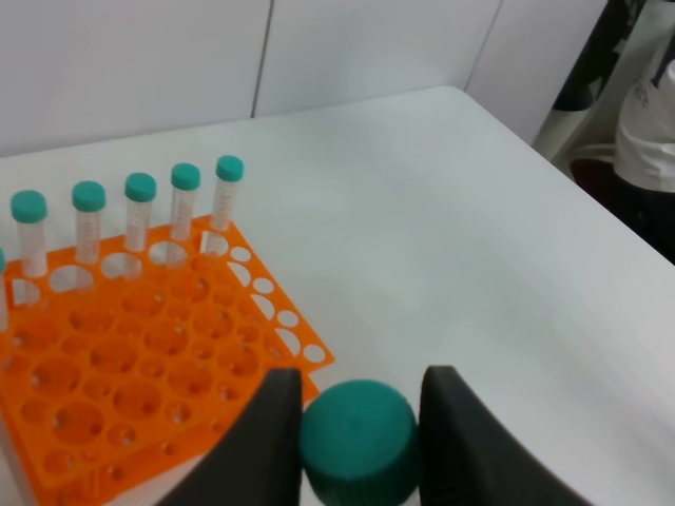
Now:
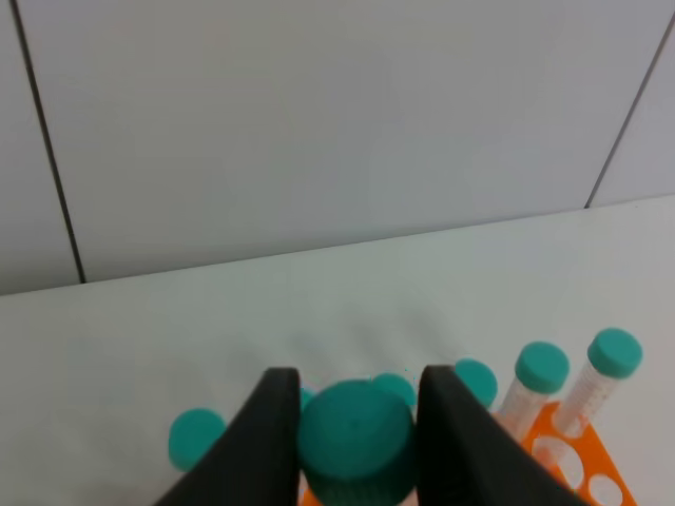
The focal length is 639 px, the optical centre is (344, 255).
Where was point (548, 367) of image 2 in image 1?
[187, 173]
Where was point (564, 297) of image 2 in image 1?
hidden
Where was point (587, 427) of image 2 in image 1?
[230, 223]
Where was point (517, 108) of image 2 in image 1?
[184, 39]
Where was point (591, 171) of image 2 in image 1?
[251, 87]
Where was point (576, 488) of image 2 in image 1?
[224, 256]
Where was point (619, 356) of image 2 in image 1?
[231, 168]
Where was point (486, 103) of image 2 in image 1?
[161, 35]
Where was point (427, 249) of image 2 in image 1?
[140, 144]
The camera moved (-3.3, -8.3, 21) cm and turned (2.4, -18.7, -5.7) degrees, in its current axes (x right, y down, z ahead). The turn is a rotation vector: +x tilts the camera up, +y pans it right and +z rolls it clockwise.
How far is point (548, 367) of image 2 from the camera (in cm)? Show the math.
Match in image 1: (187, 173)
Lens distortion: small
Without the rotation = (187, 173) rotated by (-2.4, 18.7, 5.7) degrees = (406, 197)
Shift in y = 197 - 367 = -170 px
Pixels from centre = 197 - 255 = -58 px
Depth = (focal length × move down - pixels from centre × move ahead) / shift = (639 × (-8.3) - (-58) × 21) / (-170) = (-5303.7 - (-1218)) / (-170) = -4085.7 / (-170) = 24.0 cm
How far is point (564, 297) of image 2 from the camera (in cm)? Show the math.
Match in image 1: hidden, so can't triangulate
Depth ≈ 41.1 cm
